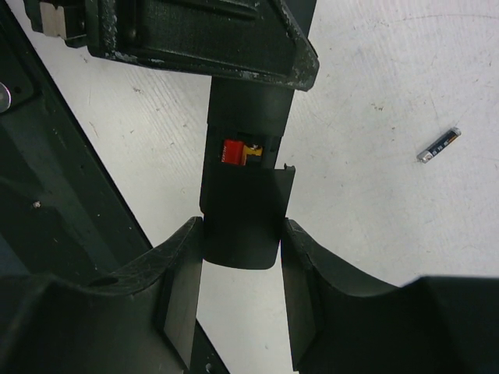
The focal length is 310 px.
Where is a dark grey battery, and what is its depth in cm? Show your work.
Pixel: (438, 145)
Endpoints: (419, 160), (458, 129)
Span in the image = sqrt((458 - 419)^2 + (160 - 129)^2) = 50 px
Real span ≈ 4.5 cm
Depth = focal length * real span / span in the image = 310 * 4.5 / 50 = 27.9 cm
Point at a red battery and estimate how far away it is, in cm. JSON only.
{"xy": [233, 150], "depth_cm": 14.9}
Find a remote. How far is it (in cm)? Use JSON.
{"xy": [249, 109], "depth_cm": 13.8}
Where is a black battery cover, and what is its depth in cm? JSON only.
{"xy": [245, 218], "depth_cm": 13.9}
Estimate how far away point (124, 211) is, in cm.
31.7
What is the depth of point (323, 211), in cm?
31.8
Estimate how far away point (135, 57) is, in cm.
10.7
